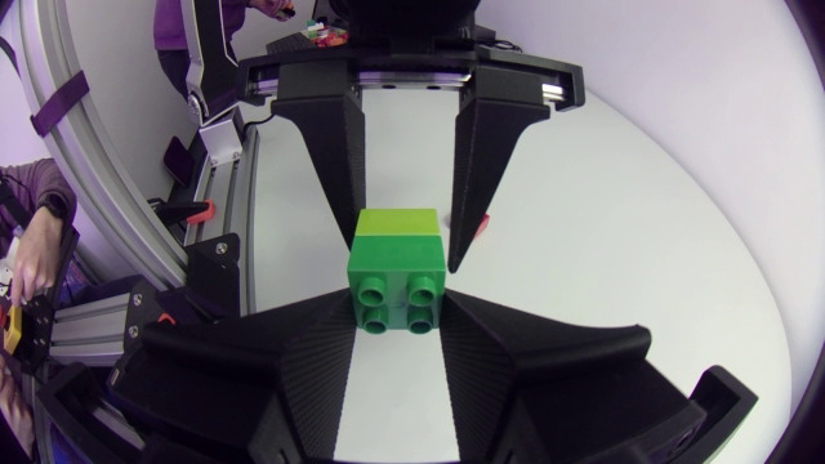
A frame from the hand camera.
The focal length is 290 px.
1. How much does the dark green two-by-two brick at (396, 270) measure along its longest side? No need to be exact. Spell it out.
Two inches
